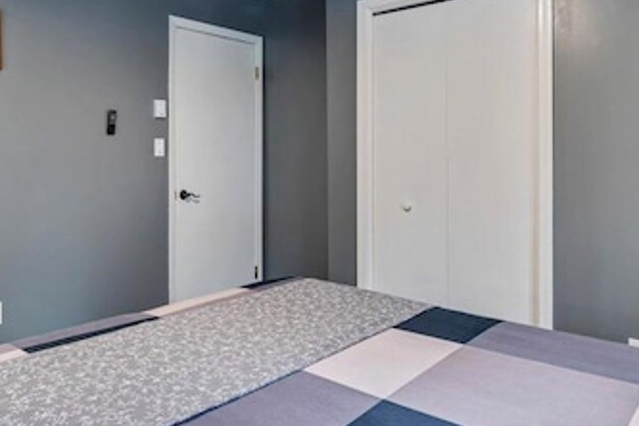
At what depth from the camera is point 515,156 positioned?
262cm

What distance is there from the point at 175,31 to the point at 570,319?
2.77m

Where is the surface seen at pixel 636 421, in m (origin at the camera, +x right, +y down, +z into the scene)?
(0.64, 0.42, 1.20)

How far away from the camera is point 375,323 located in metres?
1.73

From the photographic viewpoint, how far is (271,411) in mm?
1145

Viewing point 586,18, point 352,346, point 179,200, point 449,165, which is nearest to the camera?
point 352,346

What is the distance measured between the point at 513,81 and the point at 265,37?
2.05 meters

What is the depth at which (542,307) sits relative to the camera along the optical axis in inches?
103

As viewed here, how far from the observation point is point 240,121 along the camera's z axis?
3799mm

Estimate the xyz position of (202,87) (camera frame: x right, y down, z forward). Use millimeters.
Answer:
(-836, -892, 3476)

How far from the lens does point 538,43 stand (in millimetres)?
2479

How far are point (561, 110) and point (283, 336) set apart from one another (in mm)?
1721

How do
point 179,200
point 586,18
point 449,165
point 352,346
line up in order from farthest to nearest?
point 179,200 > point 449,165 > point 586,18 > point 352,346

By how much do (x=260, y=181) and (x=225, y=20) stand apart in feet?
4.11

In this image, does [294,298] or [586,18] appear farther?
[586,18]

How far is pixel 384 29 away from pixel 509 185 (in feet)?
3.68

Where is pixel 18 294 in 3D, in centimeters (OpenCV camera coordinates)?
(-160, 43, 261)

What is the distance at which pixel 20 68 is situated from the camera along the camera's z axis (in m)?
2.49

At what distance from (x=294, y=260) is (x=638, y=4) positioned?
8.58ft

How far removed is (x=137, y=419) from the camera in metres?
1.05

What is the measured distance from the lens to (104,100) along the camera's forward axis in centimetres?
290

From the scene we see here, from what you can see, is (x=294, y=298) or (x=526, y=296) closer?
(x=294, y=298)

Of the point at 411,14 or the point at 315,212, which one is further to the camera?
the point at 315,212
